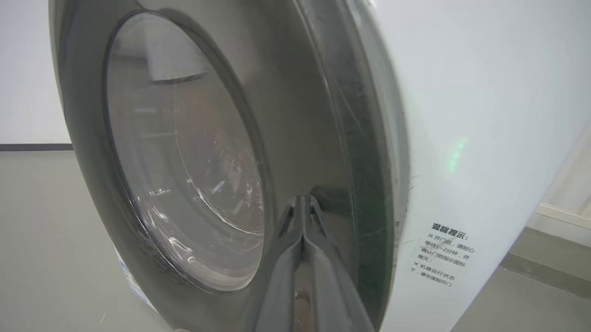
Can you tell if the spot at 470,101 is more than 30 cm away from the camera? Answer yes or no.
no

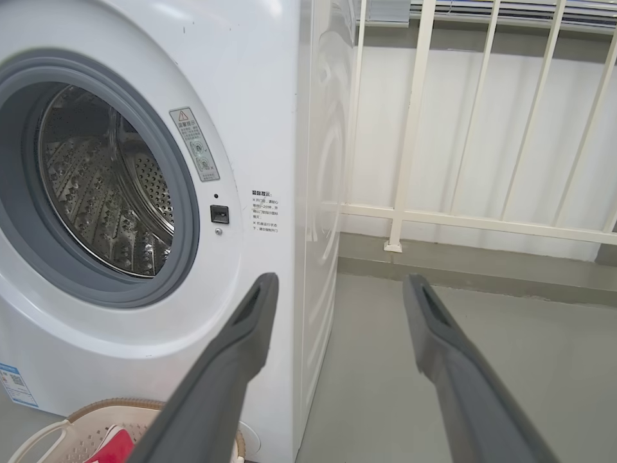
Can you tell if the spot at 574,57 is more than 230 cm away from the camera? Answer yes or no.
no

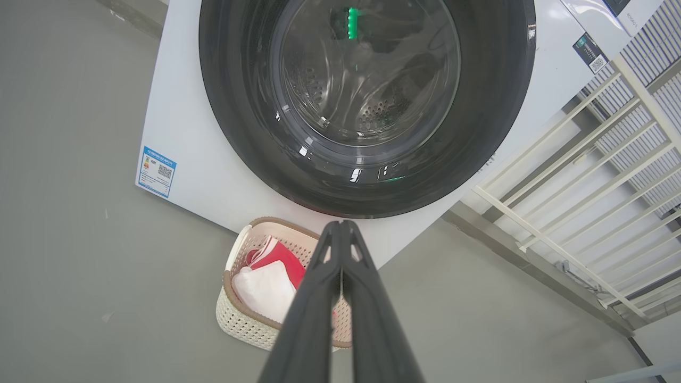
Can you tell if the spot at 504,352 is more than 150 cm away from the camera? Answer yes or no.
no

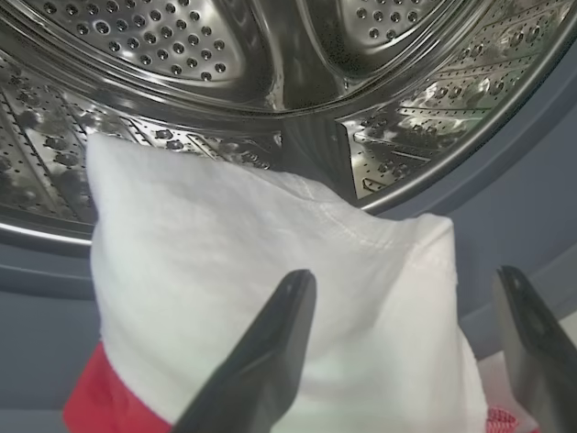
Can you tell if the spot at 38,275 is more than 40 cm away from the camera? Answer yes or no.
no

